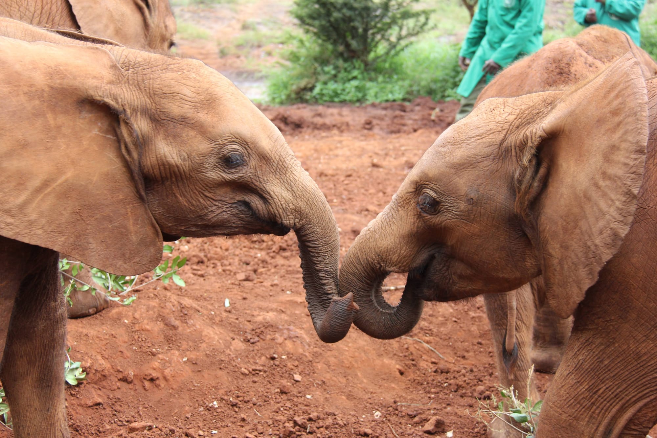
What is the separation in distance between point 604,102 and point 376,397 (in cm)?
237

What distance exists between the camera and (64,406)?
3156 millimetres

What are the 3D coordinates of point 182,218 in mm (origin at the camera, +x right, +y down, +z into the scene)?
(-586, -4, 2779)

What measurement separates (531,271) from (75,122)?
183 cm

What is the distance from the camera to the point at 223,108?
2.67 metres

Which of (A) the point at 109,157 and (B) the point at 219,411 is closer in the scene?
(A) the point at 109,157

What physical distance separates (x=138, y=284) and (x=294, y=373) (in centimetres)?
139

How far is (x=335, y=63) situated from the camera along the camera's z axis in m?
12.5

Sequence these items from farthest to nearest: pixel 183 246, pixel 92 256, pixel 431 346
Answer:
1. pixel 183 246
2. pixel 431 346
3. pixel 92 256

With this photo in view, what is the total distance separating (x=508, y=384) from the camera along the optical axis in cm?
383

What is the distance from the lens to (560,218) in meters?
2.43

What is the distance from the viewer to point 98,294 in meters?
4.34

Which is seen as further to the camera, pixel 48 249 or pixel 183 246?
pixel 183 246

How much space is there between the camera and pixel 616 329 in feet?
7.80

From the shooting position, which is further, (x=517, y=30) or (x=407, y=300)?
(x=517, y=30)

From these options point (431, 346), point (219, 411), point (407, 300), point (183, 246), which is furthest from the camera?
point (183, 246)

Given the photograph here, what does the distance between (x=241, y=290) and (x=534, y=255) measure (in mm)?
2868

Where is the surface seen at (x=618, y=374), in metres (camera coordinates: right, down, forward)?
(1.00, 0.54, 2.39)

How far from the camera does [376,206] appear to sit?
6824 mm

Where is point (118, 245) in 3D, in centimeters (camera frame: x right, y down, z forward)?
(-79, 10, 259)

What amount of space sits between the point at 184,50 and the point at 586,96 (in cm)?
1737

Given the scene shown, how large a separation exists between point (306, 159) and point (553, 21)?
11.3 m

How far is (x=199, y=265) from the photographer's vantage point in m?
5.49
